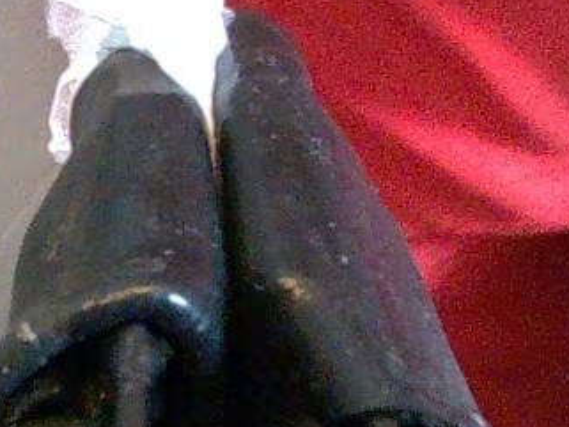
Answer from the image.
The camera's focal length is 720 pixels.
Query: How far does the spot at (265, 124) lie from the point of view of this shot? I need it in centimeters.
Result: It's roughly 6.8 centimeters from the lens.
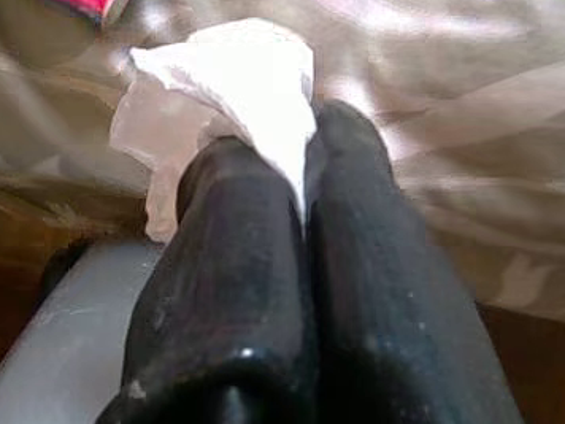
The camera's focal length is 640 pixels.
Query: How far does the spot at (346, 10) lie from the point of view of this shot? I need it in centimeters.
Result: It's roughly 22.5 centimeters from the lens.
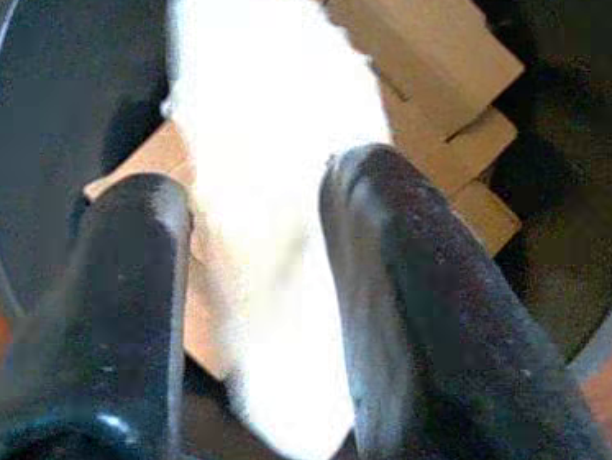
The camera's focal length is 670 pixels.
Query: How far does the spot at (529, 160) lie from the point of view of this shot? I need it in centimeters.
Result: It's roughly 34.0 centimeters from the lens.
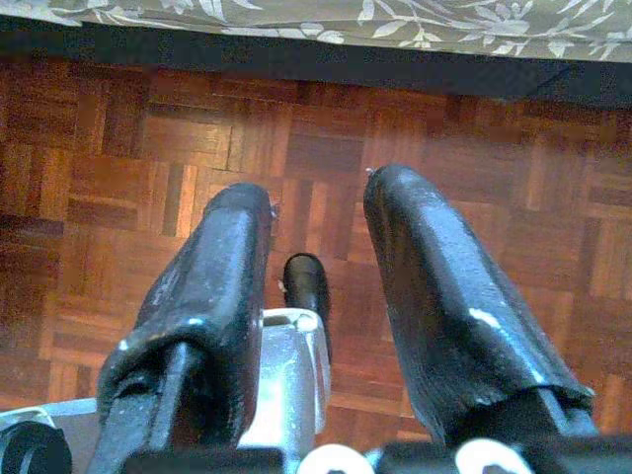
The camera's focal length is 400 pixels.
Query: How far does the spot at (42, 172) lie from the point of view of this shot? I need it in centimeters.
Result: It's roughly 70.9 centimeters from the lens.
